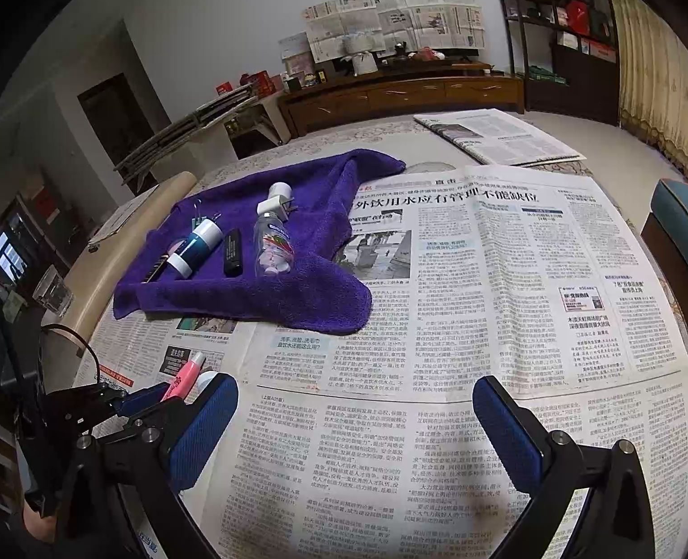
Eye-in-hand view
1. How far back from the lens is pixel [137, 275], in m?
0.330 m.
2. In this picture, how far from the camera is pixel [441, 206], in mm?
264 mm.
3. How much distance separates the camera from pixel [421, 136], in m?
0.406 m.
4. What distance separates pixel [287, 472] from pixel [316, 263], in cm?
14.4 cm.
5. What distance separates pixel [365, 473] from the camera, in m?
0.128 m.
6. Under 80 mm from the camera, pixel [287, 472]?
No.
